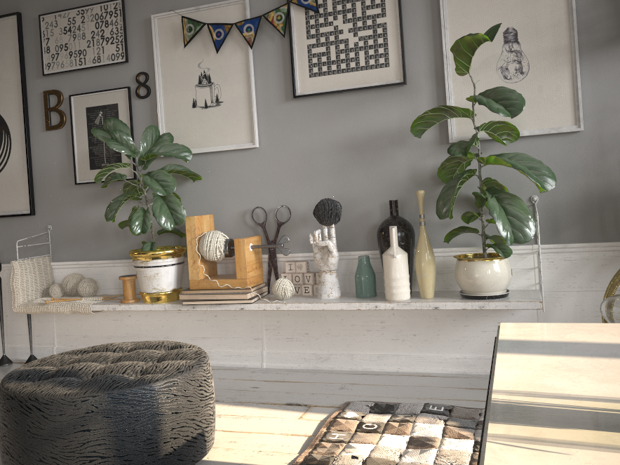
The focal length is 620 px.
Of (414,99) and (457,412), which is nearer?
(457,412)

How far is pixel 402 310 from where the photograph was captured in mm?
3078

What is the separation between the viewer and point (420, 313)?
10.0 feet

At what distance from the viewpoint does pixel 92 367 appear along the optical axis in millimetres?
2150

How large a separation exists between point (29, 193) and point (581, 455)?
140 inches

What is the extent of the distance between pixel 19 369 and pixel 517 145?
2267 millimetres

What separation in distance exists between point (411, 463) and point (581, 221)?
1.41 m

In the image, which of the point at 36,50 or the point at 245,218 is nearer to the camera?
the point at 245,218

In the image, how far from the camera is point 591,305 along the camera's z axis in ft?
9.22

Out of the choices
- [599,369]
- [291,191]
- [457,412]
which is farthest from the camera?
[291,191]

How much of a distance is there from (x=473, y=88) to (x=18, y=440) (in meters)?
2.32

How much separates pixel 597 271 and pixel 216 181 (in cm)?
192

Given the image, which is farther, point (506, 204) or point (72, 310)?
point (72, 310)

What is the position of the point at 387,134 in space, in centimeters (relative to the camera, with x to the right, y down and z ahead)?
(38, -48, 304)

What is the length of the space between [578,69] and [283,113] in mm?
1405

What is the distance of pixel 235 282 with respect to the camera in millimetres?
3068

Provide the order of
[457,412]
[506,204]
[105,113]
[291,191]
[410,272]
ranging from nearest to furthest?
1. [457,412]
2. [506,204]
3. [410,272]
4. [291,191]
5. [105,113]

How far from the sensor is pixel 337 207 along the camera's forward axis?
9.70ft

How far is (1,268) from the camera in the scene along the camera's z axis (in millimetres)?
3706

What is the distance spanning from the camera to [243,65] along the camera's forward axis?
10.6 feet

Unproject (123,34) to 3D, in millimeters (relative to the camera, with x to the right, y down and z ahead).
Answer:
(-1059, -1120, 3440)

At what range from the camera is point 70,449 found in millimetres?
1877

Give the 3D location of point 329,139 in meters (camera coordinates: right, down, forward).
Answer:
(0.10, -0.47, 3.13)
